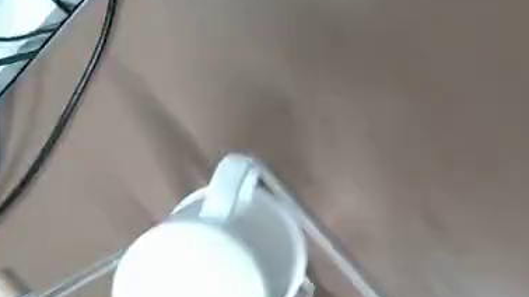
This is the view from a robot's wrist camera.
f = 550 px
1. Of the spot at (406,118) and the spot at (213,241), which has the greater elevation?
the spot at (213,241)
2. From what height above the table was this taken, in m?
0.361 m
